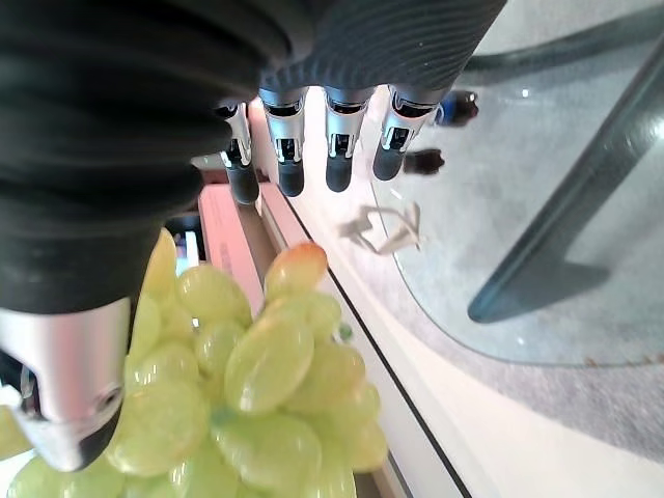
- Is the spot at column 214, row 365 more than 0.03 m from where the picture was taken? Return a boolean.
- true
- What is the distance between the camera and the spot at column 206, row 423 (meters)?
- ~0.073 m
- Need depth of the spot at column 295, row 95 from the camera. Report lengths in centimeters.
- ~11.7 cm
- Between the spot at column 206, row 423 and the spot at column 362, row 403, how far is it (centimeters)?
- ~3.8 cm
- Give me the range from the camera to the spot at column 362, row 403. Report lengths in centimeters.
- ~8.5 cm
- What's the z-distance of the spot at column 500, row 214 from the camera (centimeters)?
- ~60.4 cm
